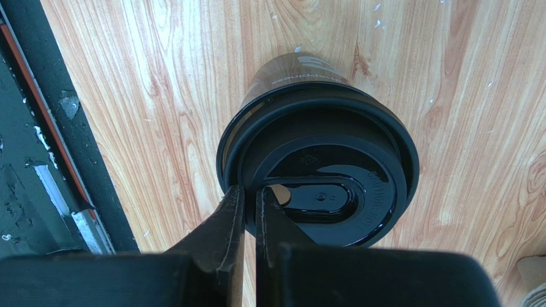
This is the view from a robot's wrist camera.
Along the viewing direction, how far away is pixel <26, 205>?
Roughly 11.0 in.

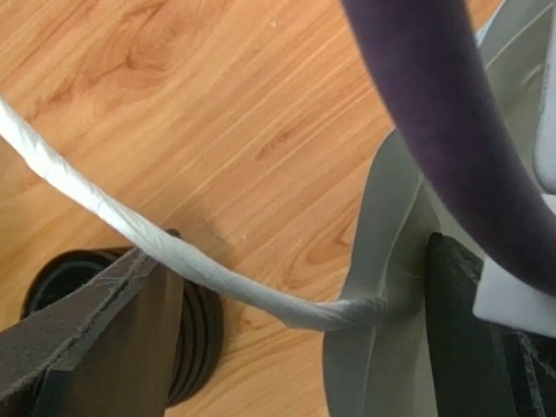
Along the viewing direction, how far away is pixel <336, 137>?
Roughly 16.1 in.

